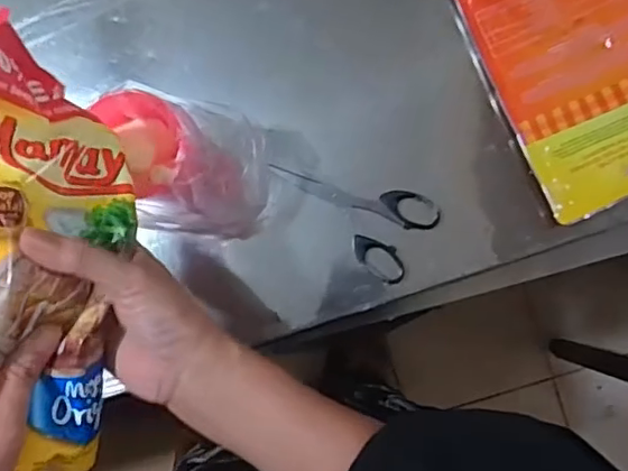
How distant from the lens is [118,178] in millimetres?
387

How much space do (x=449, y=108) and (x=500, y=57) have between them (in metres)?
0.058

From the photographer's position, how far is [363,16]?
538 millimetres

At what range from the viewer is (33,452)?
0.332 m

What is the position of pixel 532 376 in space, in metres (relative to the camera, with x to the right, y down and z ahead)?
(0.439, 0.283, 1.295)

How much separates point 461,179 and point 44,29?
378mm

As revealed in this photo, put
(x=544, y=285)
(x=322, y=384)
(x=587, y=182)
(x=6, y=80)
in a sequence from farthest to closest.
1. (x=544, y=285)
2. (x=322, y=384)
3. (x=587, y=182)
4. (x=6, y=80)

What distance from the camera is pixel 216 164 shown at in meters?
0.493

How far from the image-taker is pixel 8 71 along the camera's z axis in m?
0.335

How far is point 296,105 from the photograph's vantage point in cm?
54.1

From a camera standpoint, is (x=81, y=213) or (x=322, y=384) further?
(x=322, y=384)

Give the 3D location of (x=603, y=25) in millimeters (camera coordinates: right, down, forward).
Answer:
(236, -171, 522)

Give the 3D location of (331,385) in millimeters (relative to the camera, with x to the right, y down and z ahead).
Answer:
(18, 151, 650)

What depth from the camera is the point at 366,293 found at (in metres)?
0.527

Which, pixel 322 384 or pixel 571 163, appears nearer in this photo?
pixel 571 163

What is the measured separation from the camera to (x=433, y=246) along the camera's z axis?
20.75 inches

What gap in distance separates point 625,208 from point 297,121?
0.274 meters

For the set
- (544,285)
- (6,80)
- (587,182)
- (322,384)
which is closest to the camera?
(6,80)

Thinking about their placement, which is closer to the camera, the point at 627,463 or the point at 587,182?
the point at 587,182

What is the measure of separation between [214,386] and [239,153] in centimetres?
20.6

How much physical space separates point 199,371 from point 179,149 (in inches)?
6.43

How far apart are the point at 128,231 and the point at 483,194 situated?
0.974 feet

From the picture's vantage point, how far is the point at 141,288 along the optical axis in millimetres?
332
